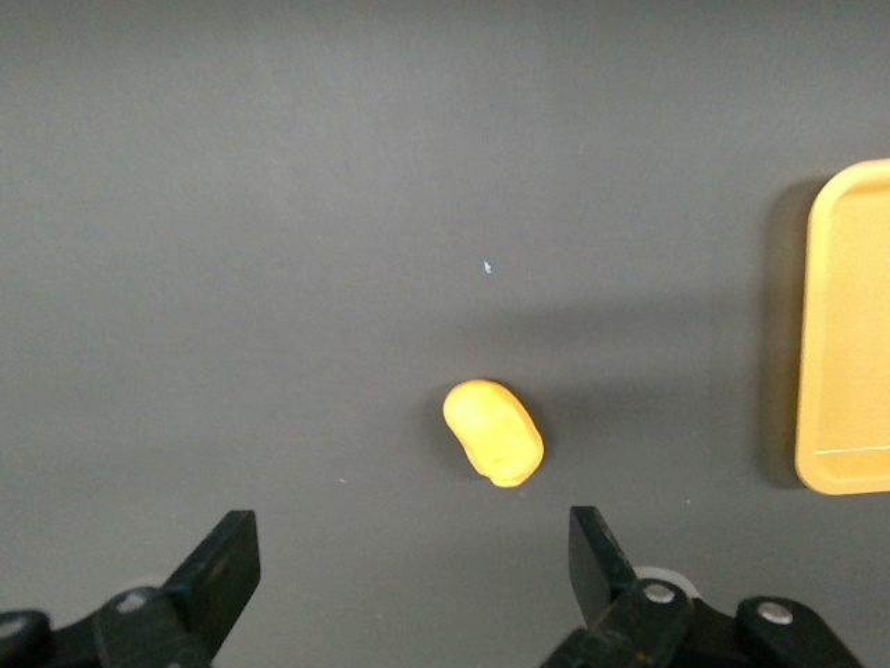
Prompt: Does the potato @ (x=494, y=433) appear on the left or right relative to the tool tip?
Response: right

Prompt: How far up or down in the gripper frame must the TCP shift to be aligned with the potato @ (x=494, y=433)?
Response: 3.0 centimetres down

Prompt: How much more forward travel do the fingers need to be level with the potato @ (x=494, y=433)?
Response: about 24.2 centimetres

